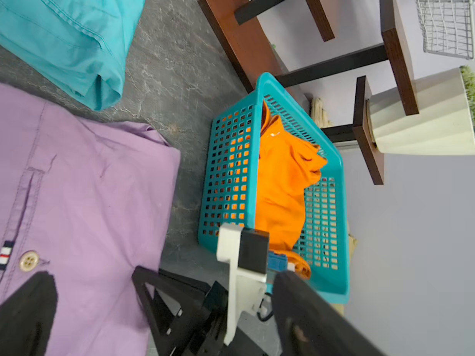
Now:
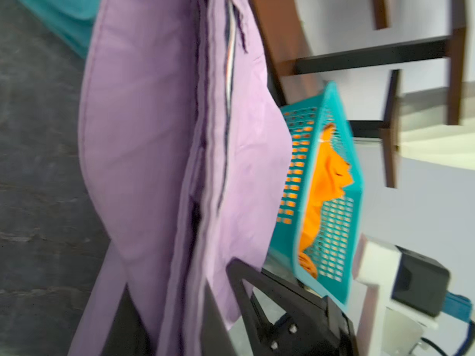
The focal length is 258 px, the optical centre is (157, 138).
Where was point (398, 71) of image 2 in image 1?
[363, 78]
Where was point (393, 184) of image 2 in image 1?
[381, 181]
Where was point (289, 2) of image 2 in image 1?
[258, 31]
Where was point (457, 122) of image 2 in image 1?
[417, 112]
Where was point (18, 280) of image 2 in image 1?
hidden
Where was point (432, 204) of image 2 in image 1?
[430, 198]
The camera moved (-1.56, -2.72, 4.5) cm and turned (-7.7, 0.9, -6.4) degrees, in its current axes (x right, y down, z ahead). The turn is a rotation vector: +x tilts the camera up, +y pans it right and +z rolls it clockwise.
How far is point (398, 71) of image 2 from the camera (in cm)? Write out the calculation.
Same point in image 1: (363, 78)
Lens distortion: small, but non-square pixels can throw off triangulation
Depth ≈ 47.9 cm
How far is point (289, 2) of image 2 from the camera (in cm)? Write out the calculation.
Same point in image 1: (258, 31)
Lens distortion: small, but non-square pixels can throw off triangulation
Depth ≈ 48.3 cm
